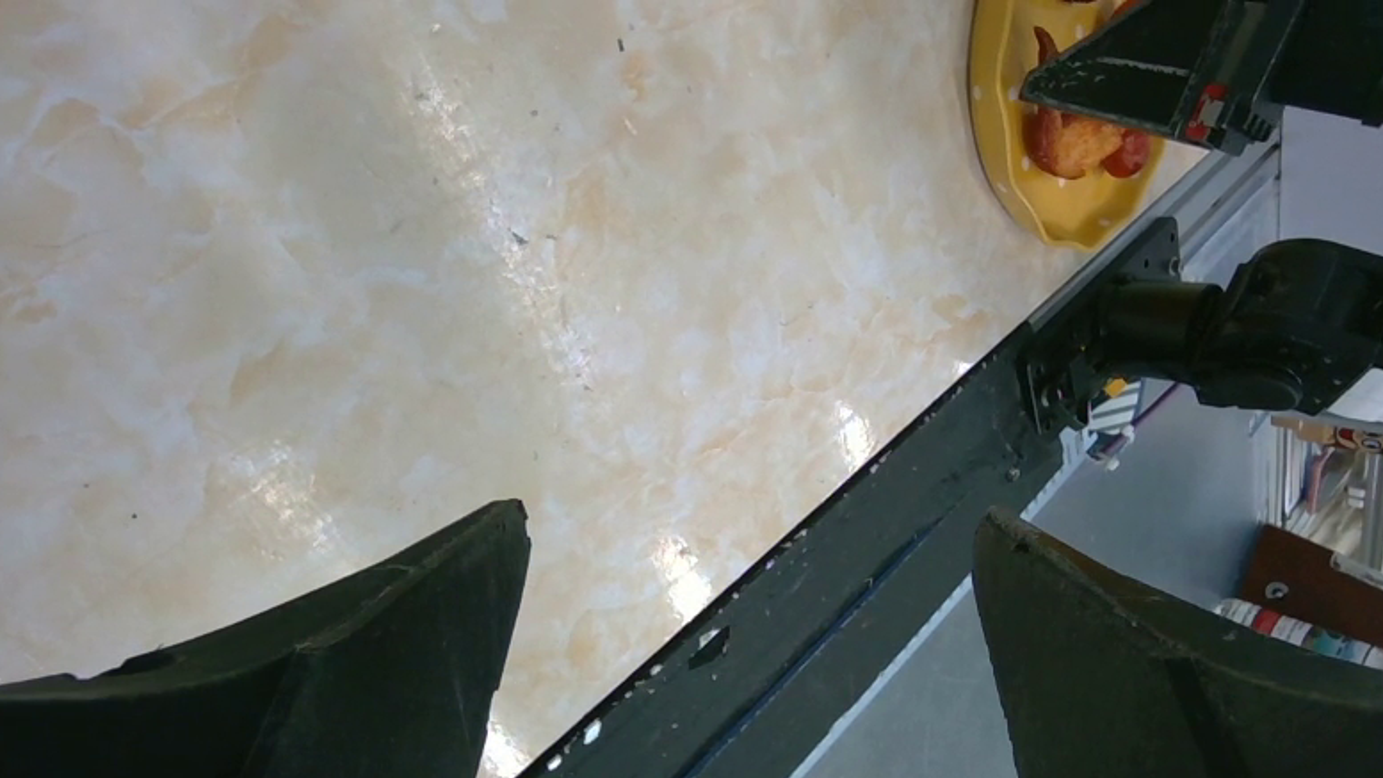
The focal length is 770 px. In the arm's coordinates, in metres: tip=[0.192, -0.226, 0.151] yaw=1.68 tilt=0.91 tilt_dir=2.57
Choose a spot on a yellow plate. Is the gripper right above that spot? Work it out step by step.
Yellow plate: at (1072, 212)
Spot straight below the gripper: (475, 416)
Gap right in the picture: about 0.353 m
Gap up in the picture: about 0.081 m
Picture right, in the arm's axes = (cos(yaw), sin(yaw)) = (cos(1.68), sin(1.68)) = (-0.109, 0.994)
Picture up, in the arm's axes = (-sin(yaw), cos(yaw)) = (-0.994, -0.109)
Move = gap right * picture right + gap up * picture up = 0.353 * (-0.109, 0.994) + 0.081 * (-0.994, -0.109) = (-0.119, 0.342) m
New position = tip + move = (0.192, -0.226) + (-0.119, 0.342) = (0.073, 0.116) m
Length of the move = sqrt((-0.119)^2 + 0.342^2) = 0.362 m
Lined up (within 0.02 m)? 0.362 >= 0.02, so no
